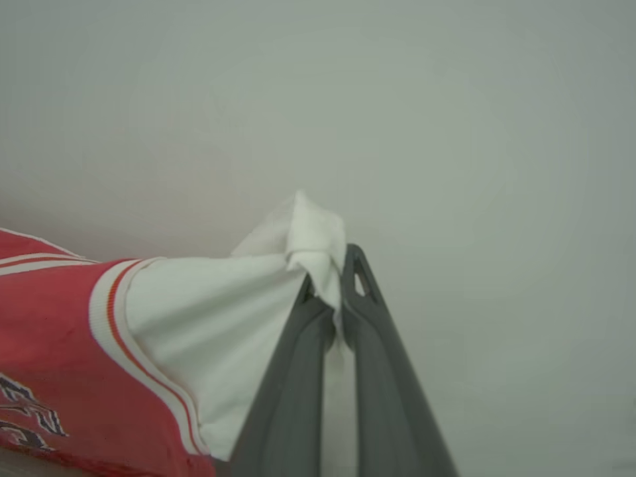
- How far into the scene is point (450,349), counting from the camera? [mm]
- about 292 mm
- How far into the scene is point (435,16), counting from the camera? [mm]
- about 189 mm
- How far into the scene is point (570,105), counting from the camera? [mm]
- about 202 mm
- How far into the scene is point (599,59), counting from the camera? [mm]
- about 199 mm
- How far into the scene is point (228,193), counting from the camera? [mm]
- about 253 mm
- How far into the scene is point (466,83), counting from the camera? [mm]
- about 202 mm
